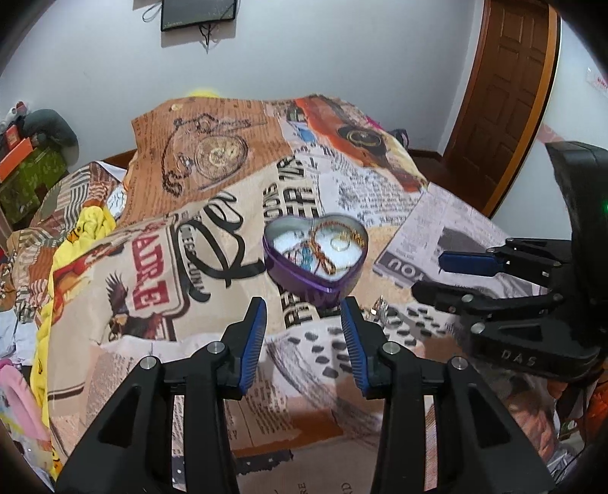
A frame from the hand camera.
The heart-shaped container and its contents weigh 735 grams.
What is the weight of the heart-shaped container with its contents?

735 grams.

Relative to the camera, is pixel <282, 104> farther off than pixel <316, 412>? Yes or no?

yes

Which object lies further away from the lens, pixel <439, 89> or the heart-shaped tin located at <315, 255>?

pixel <439, 89>

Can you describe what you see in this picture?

A bed with a printed cover of lettering and pictures has an open container of jewelry on it, with black gripper jaws in the foreground and a brown door in the background.

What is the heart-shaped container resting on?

It is resting on the bed, on top of the printed cover.

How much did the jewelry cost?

I can't tell what the jewelry cost from a photo.

